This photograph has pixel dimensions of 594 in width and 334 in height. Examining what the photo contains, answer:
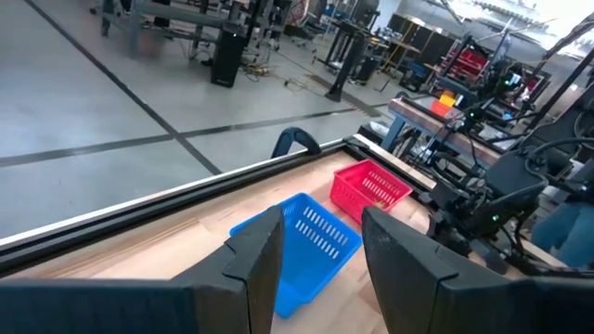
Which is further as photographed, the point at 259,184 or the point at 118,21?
the point at 118,21

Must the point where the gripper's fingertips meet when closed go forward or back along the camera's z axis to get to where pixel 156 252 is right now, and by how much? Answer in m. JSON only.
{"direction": "forward", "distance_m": 0.228}

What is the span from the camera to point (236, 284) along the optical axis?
5.6cm

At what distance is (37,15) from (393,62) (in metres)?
4.90

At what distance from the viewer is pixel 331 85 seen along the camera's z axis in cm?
512.2

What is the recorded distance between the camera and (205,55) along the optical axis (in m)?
3.83

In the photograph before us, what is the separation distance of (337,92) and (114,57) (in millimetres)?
2955

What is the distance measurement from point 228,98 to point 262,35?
95.95 inches

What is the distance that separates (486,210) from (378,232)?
0.44 meters

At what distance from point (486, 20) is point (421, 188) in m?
4.99

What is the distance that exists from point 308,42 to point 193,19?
138.69 inches

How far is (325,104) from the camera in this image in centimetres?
422.2

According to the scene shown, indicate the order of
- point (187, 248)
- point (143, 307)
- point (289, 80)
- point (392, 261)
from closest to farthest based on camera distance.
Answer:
point (143, 307) → point (392, 261) → point (187, 248) → point (289, 80)

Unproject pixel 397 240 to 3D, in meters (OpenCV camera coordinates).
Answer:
(0.026, 0.018, 0.077)

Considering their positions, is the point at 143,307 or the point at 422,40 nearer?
the point at 143,307

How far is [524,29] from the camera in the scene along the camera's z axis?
4.22 meters

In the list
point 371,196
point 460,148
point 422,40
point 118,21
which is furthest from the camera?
point 422,40

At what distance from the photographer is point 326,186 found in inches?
23.69

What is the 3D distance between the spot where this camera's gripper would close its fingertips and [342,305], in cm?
30.9

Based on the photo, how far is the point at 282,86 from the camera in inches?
162.28

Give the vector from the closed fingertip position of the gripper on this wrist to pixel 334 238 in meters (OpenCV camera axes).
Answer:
(0.040, 0.079, 0.314)

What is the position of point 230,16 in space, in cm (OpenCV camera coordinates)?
(-82.9, -186.2, 363.3)

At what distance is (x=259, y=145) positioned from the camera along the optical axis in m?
2.52

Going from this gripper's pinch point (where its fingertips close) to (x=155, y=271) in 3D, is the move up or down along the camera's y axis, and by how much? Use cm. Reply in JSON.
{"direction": "down", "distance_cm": 9.0}

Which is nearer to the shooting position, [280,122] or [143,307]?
[143,307]

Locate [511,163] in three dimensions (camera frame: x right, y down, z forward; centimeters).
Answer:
(29.2, -0.8, 40.8)

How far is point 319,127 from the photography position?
3.40 m
